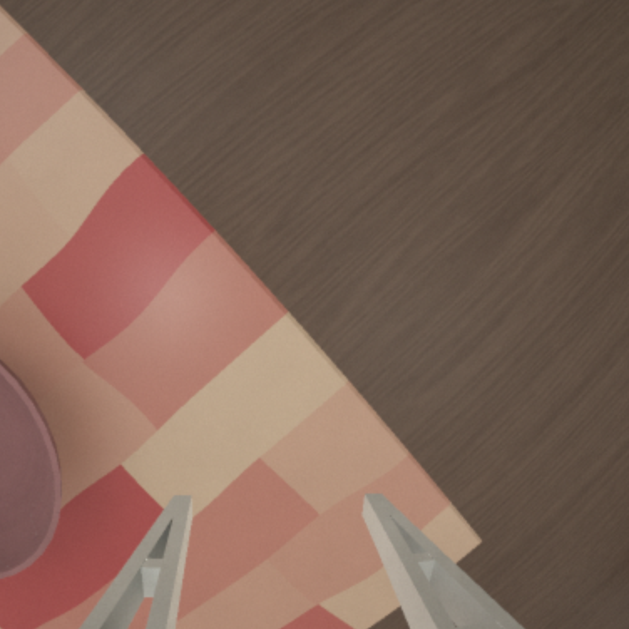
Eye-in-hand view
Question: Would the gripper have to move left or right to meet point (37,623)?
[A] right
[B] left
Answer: [B] left

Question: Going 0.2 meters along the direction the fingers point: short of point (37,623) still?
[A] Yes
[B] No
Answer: [B] No

